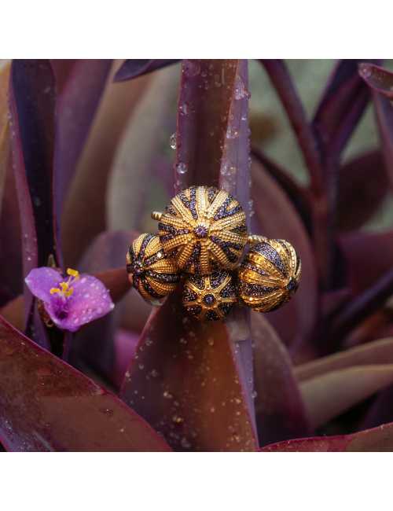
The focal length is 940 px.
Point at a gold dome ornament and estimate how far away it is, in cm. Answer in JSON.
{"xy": [203, 229], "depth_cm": 22.5}
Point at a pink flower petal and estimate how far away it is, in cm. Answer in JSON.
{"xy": [83, 303], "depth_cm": 24.1}
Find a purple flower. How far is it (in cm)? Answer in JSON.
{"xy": [69, 296], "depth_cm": 24.1}
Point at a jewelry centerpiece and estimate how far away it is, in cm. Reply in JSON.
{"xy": [211, 257], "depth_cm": 22.6}
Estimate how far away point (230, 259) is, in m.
0.23
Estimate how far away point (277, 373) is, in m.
0.27
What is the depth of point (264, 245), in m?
0.24
